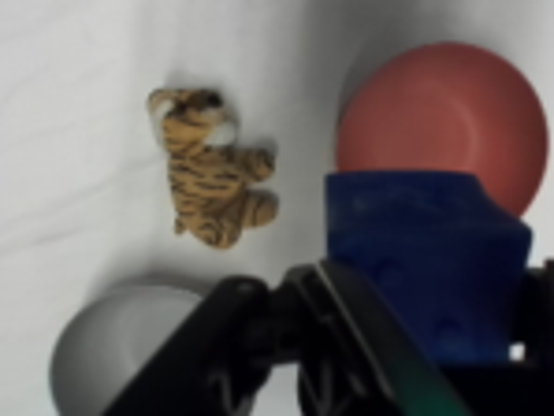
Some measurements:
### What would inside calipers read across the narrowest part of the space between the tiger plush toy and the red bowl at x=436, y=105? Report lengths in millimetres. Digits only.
57

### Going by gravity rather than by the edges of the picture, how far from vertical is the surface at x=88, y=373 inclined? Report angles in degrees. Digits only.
34

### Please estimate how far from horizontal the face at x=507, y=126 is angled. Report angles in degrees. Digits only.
57

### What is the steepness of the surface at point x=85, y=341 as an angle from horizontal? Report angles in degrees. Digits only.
61

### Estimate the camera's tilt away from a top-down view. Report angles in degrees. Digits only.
13

